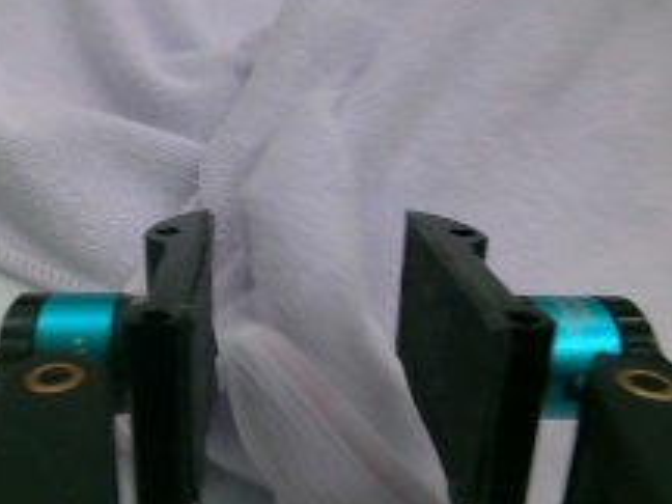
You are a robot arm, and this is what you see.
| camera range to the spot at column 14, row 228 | 17.8 cm |
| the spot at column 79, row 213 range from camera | 17.8 cm |
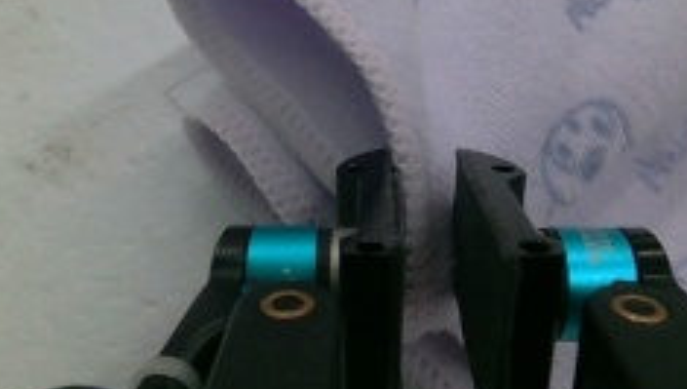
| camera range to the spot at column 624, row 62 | 12.8 cm |
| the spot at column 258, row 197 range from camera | 12.9 cm |
